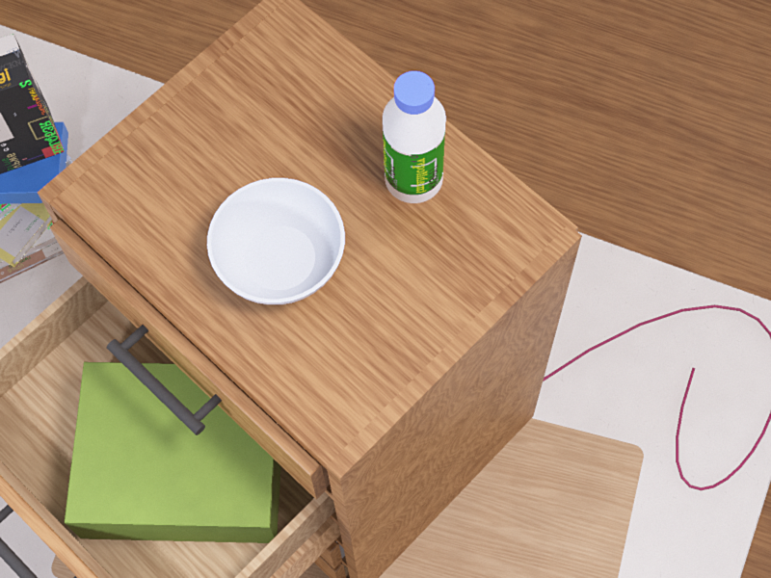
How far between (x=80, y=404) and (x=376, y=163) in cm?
33.8

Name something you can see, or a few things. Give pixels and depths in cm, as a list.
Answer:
- bowl [276, 241]: 113.0 cm
- bottle [413, 139]: 105.0 cm

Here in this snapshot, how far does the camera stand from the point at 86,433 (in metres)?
1.199

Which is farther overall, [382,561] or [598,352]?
[598,352]

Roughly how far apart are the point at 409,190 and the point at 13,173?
68.3 cm

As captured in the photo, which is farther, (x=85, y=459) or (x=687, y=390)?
(x=687, y=390)

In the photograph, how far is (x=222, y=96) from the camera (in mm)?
1189

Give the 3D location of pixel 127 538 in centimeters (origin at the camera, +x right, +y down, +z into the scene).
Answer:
(-23.0, 22.3, 122.2)

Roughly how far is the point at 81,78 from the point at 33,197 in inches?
8.56

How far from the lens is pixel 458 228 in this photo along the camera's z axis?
113.6 centimetres

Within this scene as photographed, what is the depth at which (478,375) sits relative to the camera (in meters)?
1.190

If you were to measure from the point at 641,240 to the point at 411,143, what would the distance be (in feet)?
4.781

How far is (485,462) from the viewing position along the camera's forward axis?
1540 mm

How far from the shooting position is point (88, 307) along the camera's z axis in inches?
50.99

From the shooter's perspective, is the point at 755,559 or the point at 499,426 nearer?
the point at 499,426

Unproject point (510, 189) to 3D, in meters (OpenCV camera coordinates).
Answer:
(0.105, -0.084, 1.149)

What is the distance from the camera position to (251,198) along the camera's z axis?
1119 millimetres

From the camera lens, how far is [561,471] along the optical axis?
155.5 centimetres
